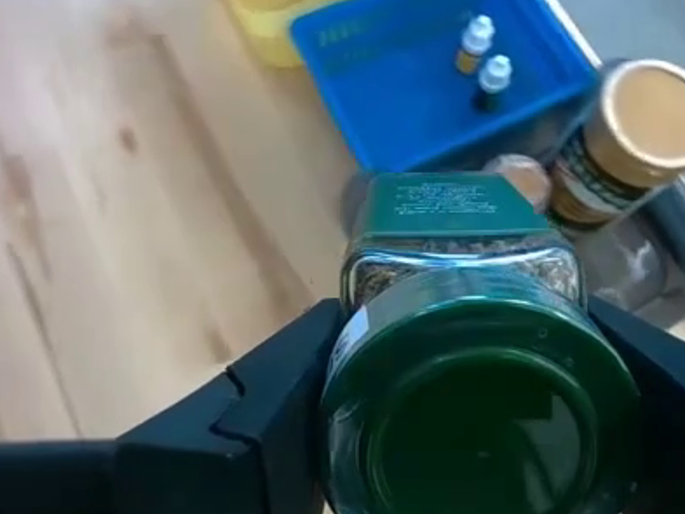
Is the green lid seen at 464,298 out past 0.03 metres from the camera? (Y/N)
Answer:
Y.
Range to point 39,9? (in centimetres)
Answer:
40.3 centimetres.
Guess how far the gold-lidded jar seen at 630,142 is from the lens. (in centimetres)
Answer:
24.4 centimetres.
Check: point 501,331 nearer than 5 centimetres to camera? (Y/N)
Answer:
N.
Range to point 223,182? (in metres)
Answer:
0.366 metres.
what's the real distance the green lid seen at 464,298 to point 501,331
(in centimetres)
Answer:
0.6 centimetres.
